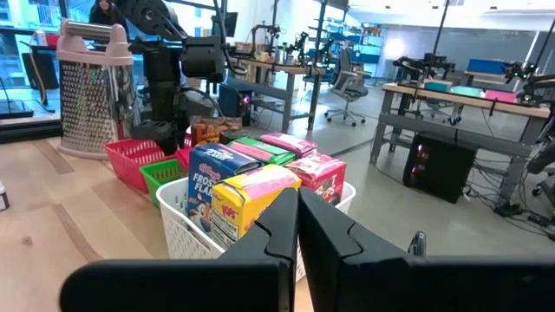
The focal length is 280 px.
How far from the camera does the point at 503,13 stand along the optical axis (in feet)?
10.886

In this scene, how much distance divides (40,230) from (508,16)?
4.602 metres

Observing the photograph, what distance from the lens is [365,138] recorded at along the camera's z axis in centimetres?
312.0

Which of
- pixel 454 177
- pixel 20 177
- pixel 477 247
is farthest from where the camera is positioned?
pixel 454 177

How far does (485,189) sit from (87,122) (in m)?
2.617

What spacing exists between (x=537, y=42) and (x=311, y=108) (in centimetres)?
276.1

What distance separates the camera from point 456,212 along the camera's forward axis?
186.1 cm

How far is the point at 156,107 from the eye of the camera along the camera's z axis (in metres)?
0.470

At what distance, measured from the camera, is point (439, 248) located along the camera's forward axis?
1.491 m

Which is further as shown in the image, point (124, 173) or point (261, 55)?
point (261, 55)

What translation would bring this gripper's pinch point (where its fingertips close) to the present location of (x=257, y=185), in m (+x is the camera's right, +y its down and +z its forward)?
(-0.025, 0.006, 0.120)

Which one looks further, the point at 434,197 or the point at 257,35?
the point at 257,35

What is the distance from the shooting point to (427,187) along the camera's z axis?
2.090 meters

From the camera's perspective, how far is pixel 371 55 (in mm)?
3908

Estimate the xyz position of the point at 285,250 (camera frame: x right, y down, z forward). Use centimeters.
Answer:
(0.2, 2.1, 6.1)

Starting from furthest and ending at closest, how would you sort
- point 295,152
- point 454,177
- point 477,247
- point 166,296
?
1. point 454,177
2. point 477,247
3. point 295,152
4. point 166,296

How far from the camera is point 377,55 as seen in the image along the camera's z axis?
3.890m

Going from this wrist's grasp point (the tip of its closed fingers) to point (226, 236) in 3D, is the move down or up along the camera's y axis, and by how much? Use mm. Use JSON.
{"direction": "down", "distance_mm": 47}

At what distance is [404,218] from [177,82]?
166.8cm

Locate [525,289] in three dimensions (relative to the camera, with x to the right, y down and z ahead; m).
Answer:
(0.031, 0.017, 0.035)

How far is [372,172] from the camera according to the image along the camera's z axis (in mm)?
2383

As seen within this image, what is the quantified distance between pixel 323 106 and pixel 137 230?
4046 millimetres

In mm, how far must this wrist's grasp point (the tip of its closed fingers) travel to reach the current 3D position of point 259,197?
116

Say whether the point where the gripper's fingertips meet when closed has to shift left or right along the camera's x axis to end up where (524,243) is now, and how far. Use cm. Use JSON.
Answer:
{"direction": "right", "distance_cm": 142.5}

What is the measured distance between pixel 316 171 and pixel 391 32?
13.689ft

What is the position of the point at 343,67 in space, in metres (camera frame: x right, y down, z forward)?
(0.834, -1.098, 3.462)

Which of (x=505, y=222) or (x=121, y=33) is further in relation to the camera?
(x=505, y=222)
